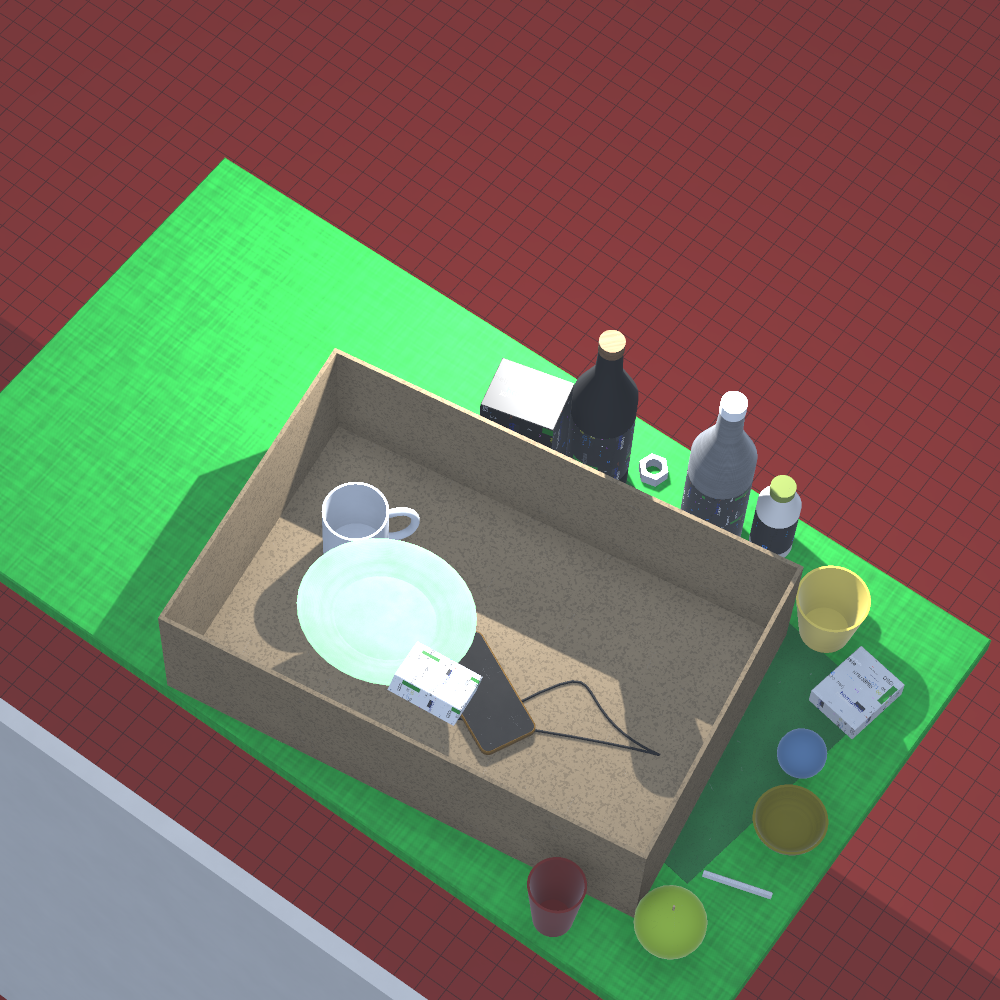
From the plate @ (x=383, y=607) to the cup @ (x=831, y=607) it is 2 ft.
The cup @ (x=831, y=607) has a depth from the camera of 12 ft.
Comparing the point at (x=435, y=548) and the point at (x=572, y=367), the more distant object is the point at (x=572, y=367).
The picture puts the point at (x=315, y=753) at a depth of 11 ft.
